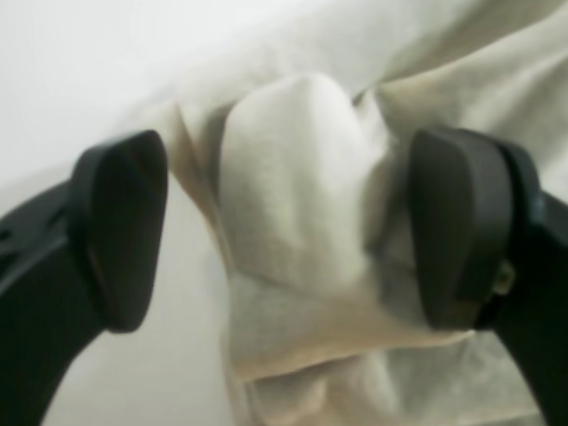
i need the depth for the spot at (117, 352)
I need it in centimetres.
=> 16.1 cm
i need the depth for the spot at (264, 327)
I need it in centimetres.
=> 11.6 cm
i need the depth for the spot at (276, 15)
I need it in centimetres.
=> 12.2 cm
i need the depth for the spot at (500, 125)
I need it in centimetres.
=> 10.8 cm
